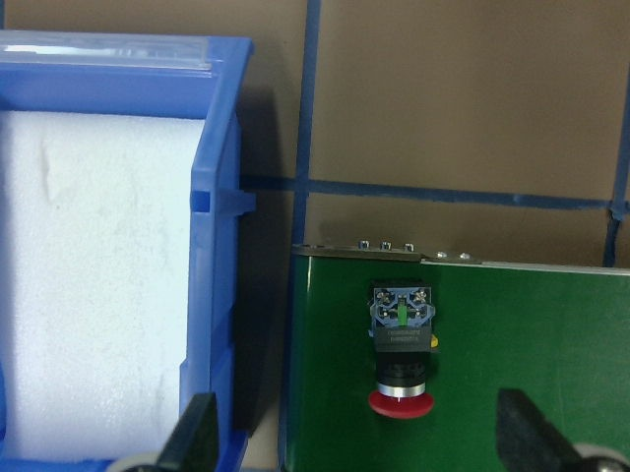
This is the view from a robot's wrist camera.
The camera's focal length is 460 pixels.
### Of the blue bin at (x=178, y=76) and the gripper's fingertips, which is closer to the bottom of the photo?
the gripper's fingertips

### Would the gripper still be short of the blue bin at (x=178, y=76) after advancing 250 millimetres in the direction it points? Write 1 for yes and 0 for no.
0

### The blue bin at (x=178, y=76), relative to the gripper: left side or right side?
left

